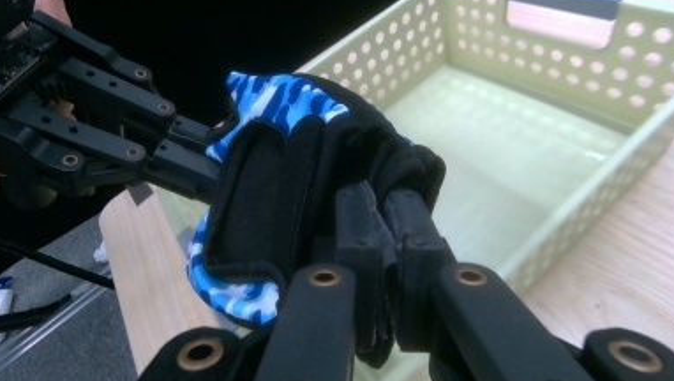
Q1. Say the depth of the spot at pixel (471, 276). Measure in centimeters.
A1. 7.0 cm

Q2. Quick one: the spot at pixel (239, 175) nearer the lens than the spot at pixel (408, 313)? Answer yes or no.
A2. no

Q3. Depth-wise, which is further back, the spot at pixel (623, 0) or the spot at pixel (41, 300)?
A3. the spot at pixel (41, 300)

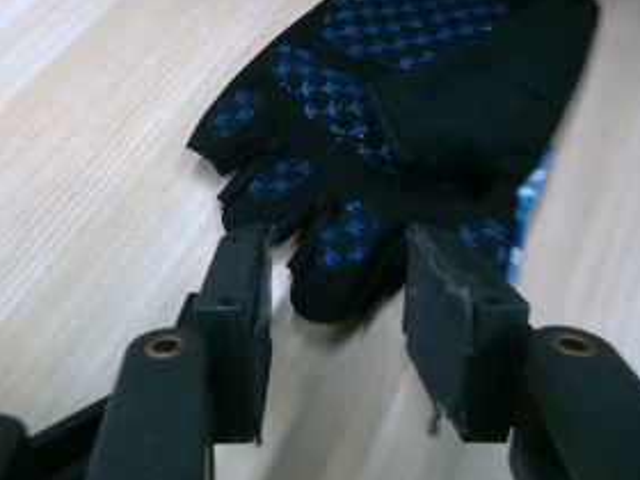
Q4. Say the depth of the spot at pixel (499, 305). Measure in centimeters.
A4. 7.0 cm

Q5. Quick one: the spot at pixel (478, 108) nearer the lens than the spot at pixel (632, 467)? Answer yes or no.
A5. no

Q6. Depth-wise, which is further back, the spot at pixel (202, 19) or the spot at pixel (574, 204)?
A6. the spot at pixel (202, 19)

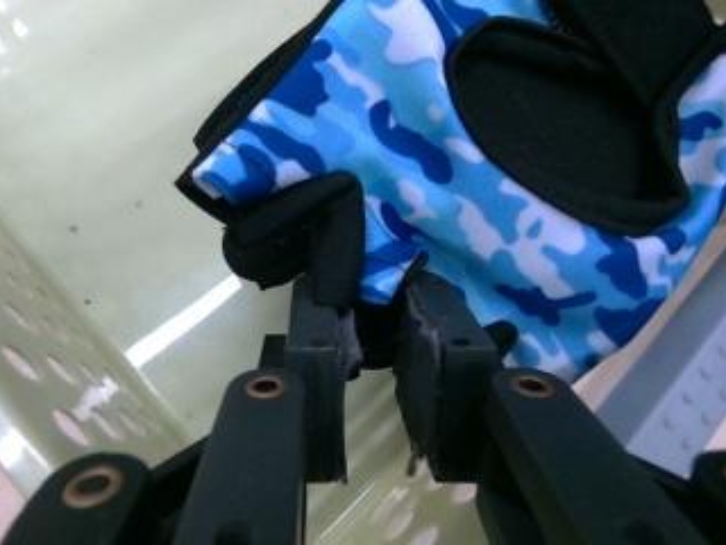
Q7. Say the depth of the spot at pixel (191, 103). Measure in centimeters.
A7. 17.9 cm

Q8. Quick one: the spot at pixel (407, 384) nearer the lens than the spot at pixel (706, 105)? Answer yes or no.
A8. yes

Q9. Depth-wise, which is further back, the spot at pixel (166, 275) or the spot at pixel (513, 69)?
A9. the spot at pixel (166, 275)

